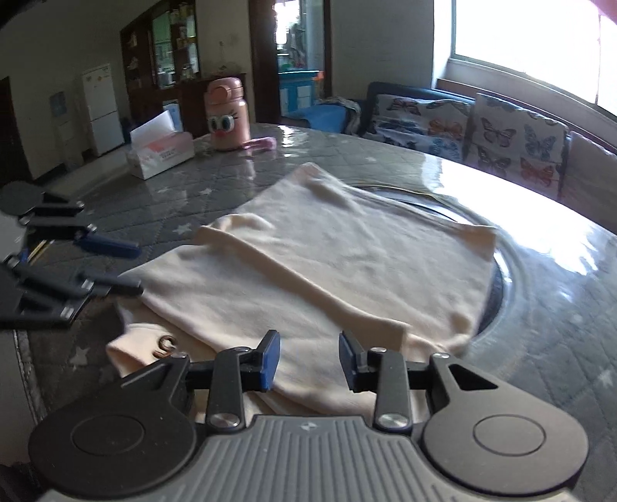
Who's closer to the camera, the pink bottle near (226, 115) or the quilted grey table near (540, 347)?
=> The quilted grey table
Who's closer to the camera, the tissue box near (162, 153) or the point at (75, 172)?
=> The tissue box near (162, 153)
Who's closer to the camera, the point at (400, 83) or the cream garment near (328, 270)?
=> The cream garment near (328, 270)
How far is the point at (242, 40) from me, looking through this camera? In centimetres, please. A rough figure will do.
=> About 207 cm
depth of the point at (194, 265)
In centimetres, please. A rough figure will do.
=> About 25 cm
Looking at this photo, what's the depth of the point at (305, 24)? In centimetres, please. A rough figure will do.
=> About 309 cm
